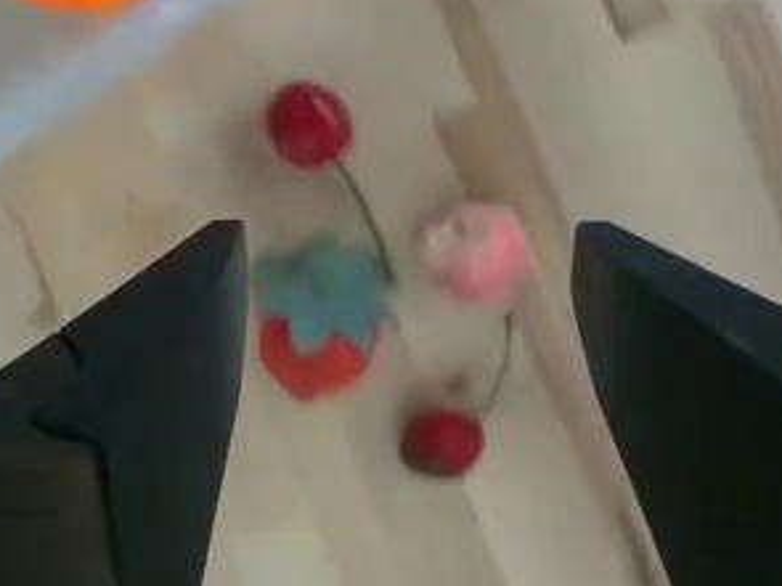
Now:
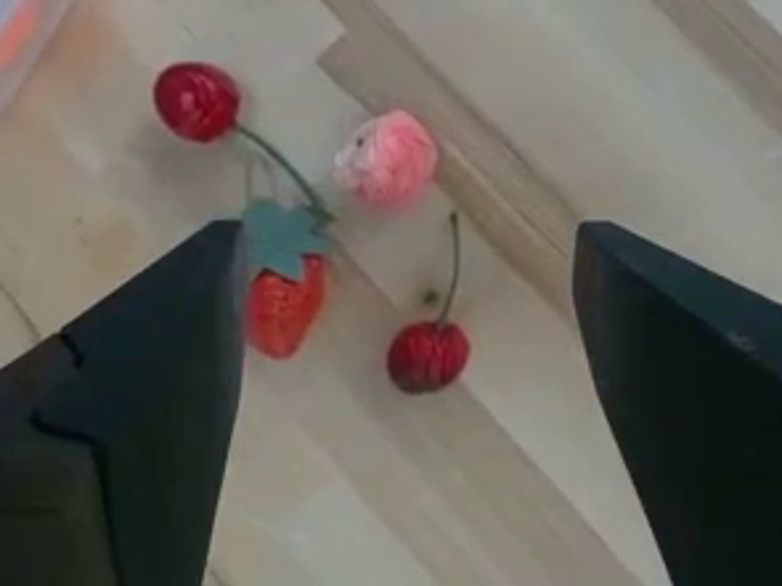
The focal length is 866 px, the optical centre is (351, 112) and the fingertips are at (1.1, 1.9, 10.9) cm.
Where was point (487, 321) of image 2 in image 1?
[505, 429]
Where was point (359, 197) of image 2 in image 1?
[440, 282]
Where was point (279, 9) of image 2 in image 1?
[416, 53]
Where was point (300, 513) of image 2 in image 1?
[258, 541]
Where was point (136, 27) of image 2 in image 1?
[264, 19]
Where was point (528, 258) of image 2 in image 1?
[565, 385]
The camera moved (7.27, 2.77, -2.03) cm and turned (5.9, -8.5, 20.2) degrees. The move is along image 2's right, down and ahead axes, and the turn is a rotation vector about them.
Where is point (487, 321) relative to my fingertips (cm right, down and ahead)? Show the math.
Same point in image 1: (505, 429)
Lens distortion: small
Corrected for the turn = (505, 429) rotated by (-5.9, 8.5, -20.2) degrees = (777, 447)
Parallax in x = 777 - 487 = 290 px
Pixels from centre = 777 - 351 = 426 px
Depth = (focal length × move right - pixels from centre × move ahead) / parallax = (866 × 7.27 - 426 × (-2.03)) / 290 = (6295.82 - (-864.78)) / 290 = 7160.6 / 290 = 24.7 cm
Right of the camera = (x - centre x) × depth / focal length = (487 - 351) × 24.7 / 866 = 3.9 cm
Down from the camera = (y - centre y) × depth / focal length = (321 - 112) × 24.7 / 866 = 6.0 cm
Offset = (right, down, depth) - fingertips = (3.9, 6.0, 24.7) - (1.1, 1.9, 10.9) = (2.8, 4.1, 13.8) cm
Would the fingertips close on that exact spot? no
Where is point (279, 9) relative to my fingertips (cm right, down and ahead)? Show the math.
Same point in image 1: (416, 53)
Lens distortion: small
Corrected for the turn = (416, 53) rotated by (-5.9, 8.5, -20.2) degrees = (535, 98)
Parallax in x = 535 - 279 = 256 px
Pixels from centre = 535 - 351 = 184 px
Depth = (focal length × move right - pixels from centre × move ahead) / parallax = (866 × 7.27 - 184 × (-2.03)) / 256 = (6295.82 - (-373.52)) / 256 = 6669.34 / 256 = 26.1 cm
Right of the camera = (x - centre x) × depth / focal length = (279 - 351) × 26.1 / 866 = -2.2 cm
Down from the camera = (y - centre y) × depth / focal length = (9 - 112) × 26.1 / 866 = -3.1 cm
Offset = (right, down, depth) - fingertips = (-2.2, -3.1, 26.1) - (1.1, 1.9, 10.9) = (-3.3, -5.0, 15.2) cm
Would the fingertips close on that exact spot? no
